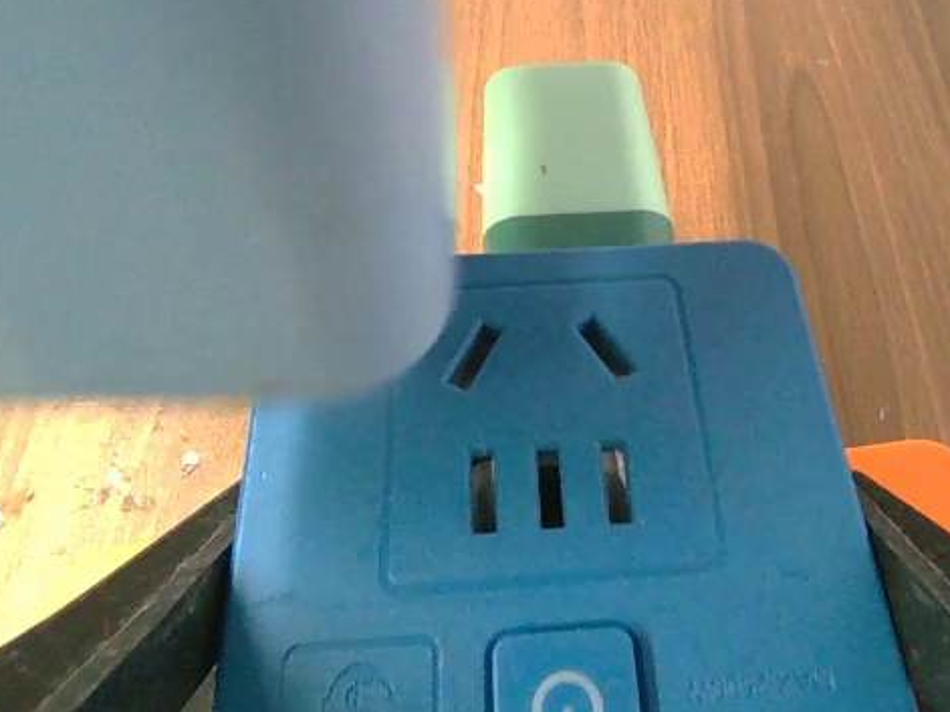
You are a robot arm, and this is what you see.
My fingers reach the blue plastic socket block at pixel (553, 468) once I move 1 mm to the left, 19 mm up and 12 mm back.
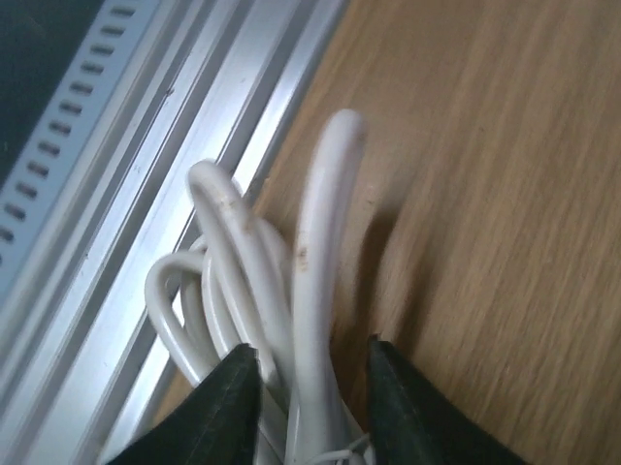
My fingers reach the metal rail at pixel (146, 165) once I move 70 mm to the left, 28 mm up and 84 mm forward.
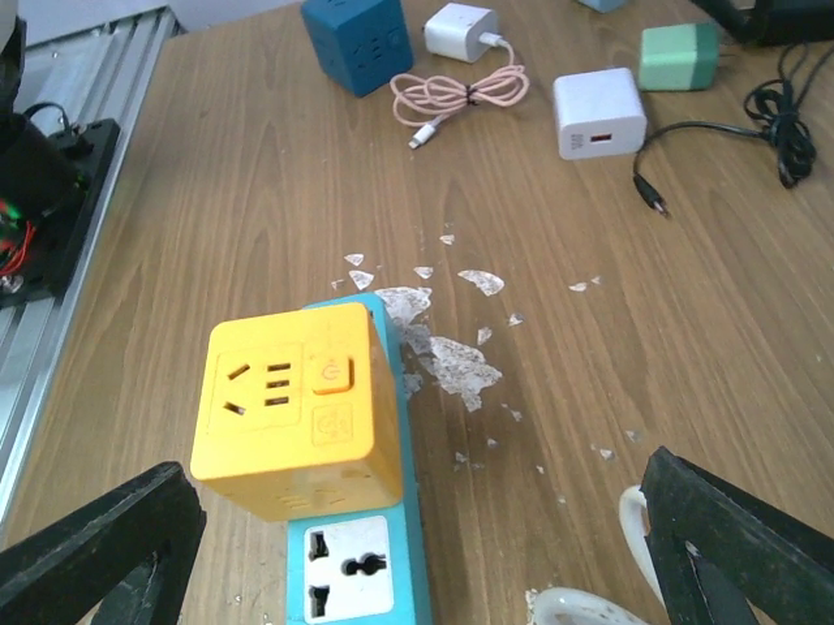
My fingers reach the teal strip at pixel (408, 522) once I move 5 mm to the left, 91 mm down and 73 mm forward.
